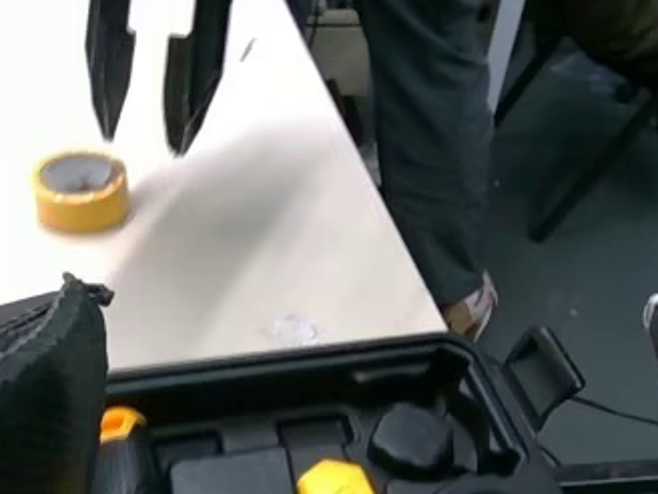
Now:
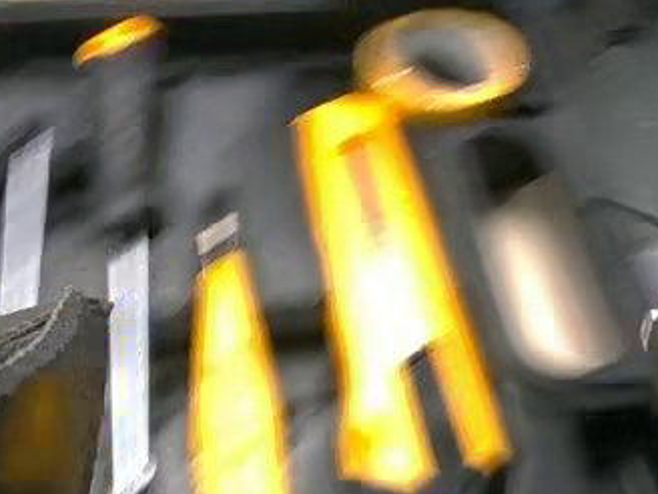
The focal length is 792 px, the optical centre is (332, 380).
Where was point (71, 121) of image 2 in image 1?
out of view
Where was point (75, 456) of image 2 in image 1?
on the gripper
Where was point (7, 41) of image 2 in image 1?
out of view
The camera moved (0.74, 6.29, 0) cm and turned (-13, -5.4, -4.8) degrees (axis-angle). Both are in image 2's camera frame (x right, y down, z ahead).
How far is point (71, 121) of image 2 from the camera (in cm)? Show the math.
Match in image 1: out of view, so can't triangulate
Depth by eye ≈ 24.3 cm
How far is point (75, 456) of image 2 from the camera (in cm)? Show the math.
Match in image 1: it moves with the camera, so can't triangulate
Depth by eye ≈ 8.4 cm
